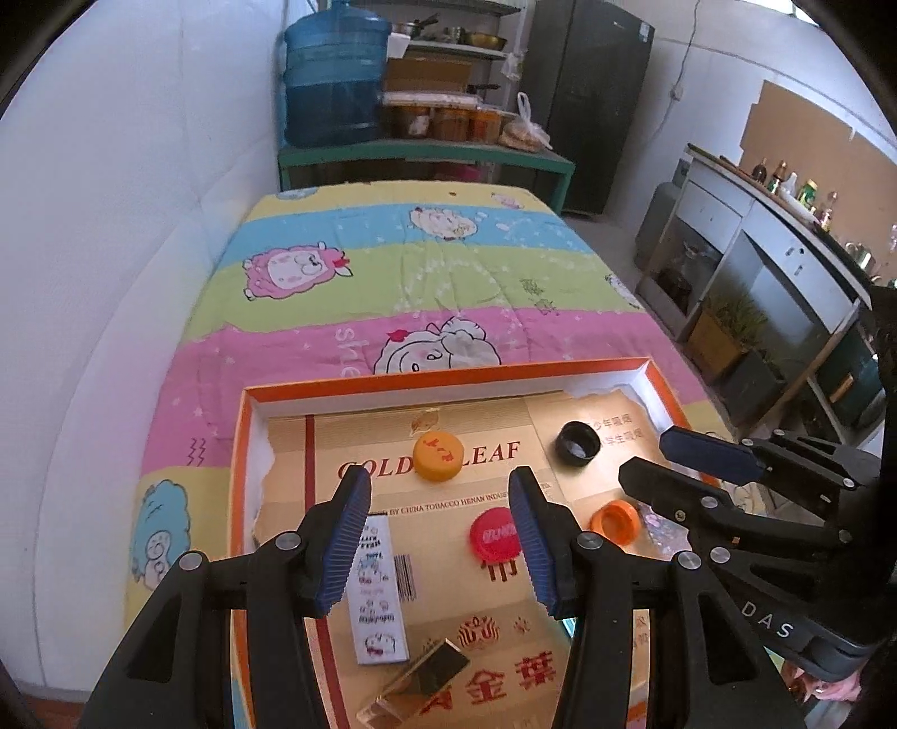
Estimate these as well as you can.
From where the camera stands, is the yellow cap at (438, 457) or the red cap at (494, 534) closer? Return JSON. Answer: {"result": "red cap"}
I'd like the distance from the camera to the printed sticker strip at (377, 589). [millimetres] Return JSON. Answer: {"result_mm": 142}
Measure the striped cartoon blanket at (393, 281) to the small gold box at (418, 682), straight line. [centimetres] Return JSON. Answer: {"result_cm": 31.6}
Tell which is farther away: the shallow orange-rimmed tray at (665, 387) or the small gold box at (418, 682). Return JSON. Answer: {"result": "shallow orange-rimmed tray"}
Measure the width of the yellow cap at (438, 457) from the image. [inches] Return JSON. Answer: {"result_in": 1.2}
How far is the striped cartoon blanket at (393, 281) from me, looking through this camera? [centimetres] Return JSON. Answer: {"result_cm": 32.3}
